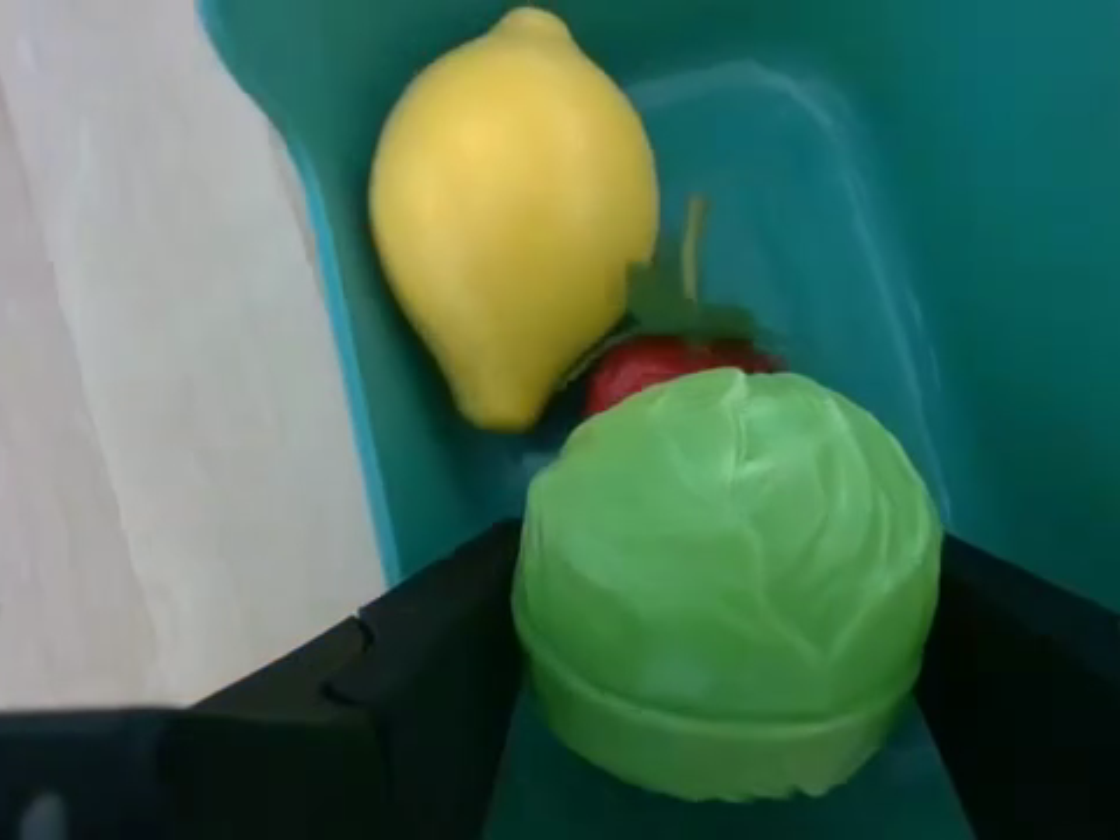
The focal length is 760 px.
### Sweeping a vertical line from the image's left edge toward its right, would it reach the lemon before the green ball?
Yes.

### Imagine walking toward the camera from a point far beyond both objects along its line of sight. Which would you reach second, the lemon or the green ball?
The green ball.

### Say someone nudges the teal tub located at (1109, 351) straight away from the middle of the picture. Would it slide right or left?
Right.

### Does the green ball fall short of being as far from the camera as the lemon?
Yes.

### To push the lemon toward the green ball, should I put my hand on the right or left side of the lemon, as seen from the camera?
Left.

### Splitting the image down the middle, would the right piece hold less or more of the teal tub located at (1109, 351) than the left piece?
More.

